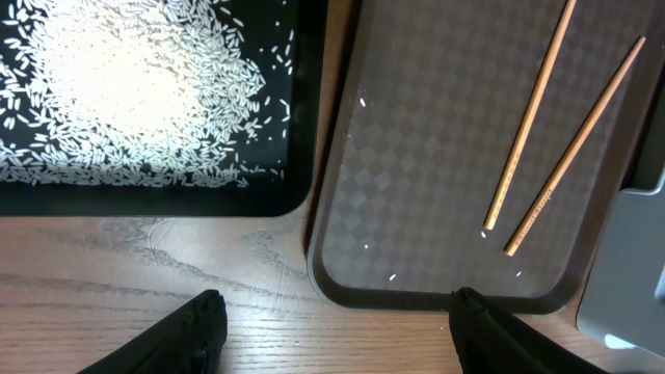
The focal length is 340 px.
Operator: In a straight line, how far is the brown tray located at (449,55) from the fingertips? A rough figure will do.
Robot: About 228 millimetres.
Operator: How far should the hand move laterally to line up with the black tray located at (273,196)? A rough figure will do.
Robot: Left by 42 millimetres.
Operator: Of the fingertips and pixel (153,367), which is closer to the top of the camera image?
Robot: The fingertips.
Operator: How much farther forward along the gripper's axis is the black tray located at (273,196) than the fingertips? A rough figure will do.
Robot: About 134 millimetres.
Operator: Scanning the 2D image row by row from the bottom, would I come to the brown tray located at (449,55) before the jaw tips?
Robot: No.
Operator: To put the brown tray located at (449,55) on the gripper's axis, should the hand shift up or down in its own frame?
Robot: Up.
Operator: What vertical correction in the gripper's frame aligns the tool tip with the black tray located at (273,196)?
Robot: Down by 35 millimetres.
